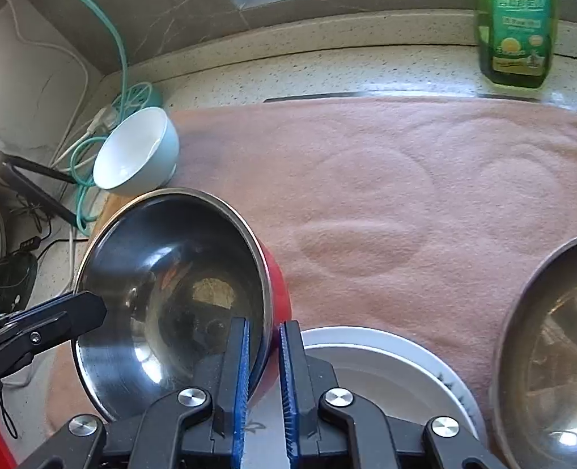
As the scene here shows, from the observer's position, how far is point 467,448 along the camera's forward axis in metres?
0.060

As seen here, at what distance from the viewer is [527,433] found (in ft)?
0.518

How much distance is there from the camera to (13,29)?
15.24 inches

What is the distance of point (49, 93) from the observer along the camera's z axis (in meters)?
0.492

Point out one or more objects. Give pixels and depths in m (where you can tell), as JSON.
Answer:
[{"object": "pale blue bowl", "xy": [139, 155]}, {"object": "green dish soap bottle", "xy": [518, 7]}, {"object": "pink towel", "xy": [399, 200], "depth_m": 0.271}]

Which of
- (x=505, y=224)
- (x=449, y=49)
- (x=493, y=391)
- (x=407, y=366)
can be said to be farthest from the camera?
(x=449, y=49)

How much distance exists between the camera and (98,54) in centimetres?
53.8

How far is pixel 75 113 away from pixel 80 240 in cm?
27.8

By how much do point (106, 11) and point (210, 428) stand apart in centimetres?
61.6

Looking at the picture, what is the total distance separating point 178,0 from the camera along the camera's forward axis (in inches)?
16.14

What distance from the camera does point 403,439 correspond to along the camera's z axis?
7.0cm

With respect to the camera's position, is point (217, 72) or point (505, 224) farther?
point (217, 72)

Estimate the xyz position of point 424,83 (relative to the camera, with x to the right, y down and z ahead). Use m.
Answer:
(0.159, -0.173, 0.357)

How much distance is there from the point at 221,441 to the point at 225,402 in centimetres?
1.3

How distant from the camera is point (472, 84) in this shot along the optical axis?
33.3 cm

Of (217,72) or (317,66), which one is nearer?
(317,66)

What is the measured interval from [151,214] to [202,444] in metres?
0.122

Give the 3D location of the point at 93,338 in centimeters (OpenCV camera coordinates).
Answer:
(-9.8, 5.3, 15.3)
